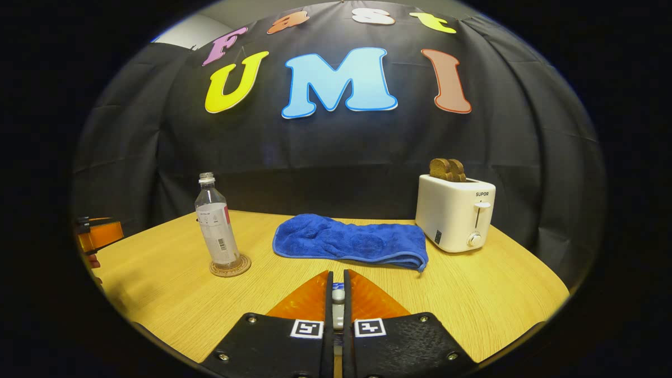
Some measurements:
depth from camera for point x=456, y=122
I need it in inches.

17.2 in

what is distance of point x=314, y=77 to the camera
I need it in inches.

18.9 in

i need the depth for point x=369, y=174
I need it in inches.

20.3 in

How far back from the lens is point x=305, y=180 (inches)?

21.9 in

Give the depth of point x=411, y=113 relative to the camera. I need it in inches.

18.0 in

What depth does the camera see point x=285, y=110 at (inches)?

20.4 in

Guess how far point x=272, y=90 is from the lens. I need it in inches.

20.1 in

